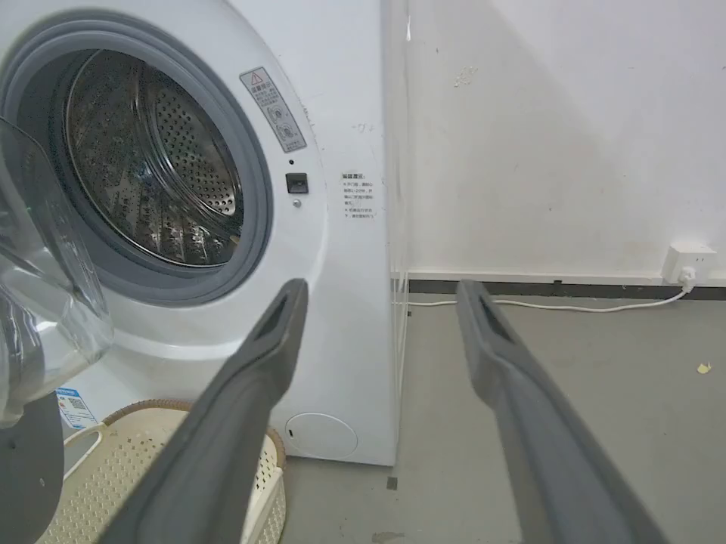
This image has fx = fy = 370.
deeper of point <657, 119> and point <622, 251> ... point <622, 251>
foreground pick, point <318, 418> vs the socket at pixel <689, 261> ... point <318, 418>
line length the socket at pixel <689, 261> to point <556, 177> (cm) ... 41
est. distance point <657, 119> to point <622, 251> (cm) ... 32
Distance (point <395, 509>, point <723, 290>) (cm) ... 101
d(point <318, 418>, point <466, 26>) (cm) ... 81
